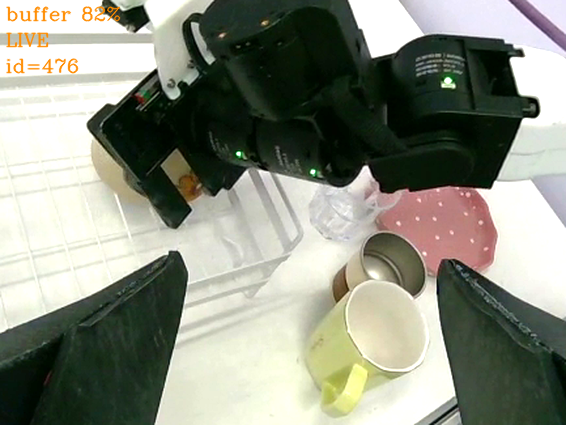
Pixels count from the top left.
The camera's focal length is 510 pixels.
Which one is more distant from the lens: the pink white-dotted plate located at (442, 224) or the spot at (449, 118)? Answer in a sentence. It's the pink white-dotted plate located at (442, 224).
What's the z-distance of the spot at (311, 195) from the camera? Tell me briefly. About 0.626 meters from the camera.
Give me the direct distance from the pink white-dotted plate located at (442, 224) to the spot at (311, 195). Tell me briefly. Estimated: 0.189 meters.
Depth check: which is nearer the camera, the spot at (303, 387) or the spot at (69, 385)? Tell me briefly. The spot at (69, 385), I think.
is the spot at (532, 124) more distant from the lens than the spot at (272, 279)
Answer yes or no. No.
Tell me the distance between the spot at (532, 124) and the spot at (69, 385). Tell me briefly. Somewhere around 0.244 meters.
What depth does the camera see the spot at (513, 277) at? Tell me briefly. Looks like 0.687 meters.
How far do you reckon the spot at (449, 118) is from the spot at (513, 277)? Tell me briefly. Roughly 0.514 meters.
